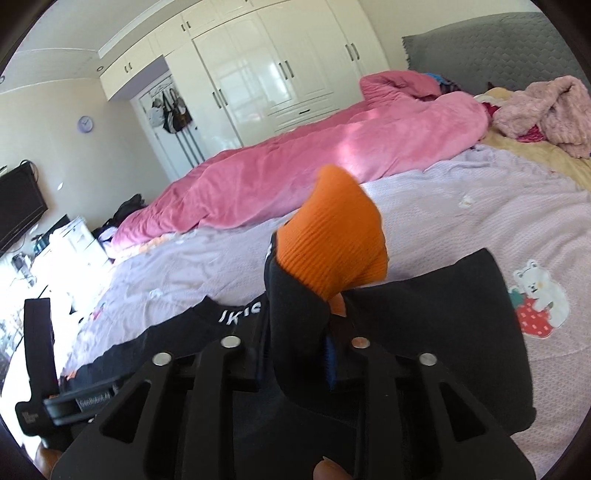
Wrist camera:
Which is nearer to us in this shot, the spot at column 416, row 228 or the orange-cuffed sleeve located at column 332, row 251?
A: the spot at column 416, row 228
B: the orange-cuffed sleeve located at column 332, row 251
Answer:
B
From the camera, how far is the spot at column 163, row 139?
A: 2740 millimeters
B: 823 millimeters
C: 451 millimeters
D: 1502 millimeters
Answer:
A
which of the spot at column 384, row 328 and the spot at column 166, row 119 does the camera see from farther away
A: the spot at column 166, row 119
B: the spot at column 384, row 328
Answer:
A
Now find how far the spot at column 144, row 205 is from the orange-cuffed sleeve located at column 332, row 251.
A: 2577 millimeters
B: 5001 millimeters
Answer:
A
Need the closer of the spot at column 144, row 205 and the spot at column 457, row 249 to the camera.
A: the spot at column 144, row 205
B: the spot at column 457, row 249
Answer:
B
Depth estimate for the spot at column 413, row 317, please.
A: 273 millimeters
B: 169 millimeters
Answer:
B
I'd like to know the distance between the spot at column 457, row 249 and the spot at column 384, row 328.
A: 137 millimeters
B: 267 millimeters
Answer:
A
